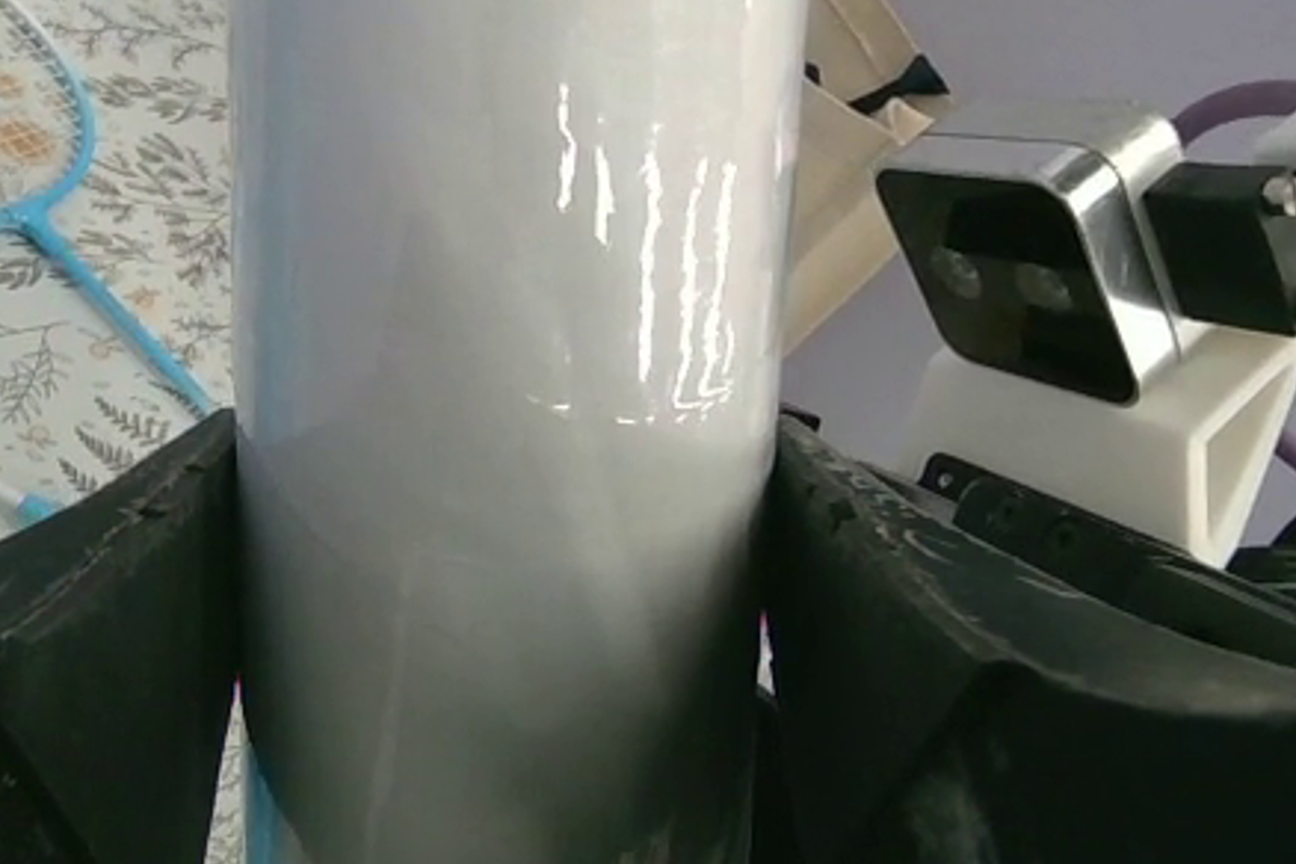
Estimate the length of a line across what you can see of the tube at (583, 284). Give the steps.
Real size ≈ 5.2 cm
Edge pixels: (235, 284), (779, 284)
Apparent size = 779 - 235 = 544 px
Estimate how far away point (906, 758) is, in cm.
7.6
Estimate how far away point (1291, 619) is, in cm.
12.5
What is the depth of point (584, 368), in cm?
10.1
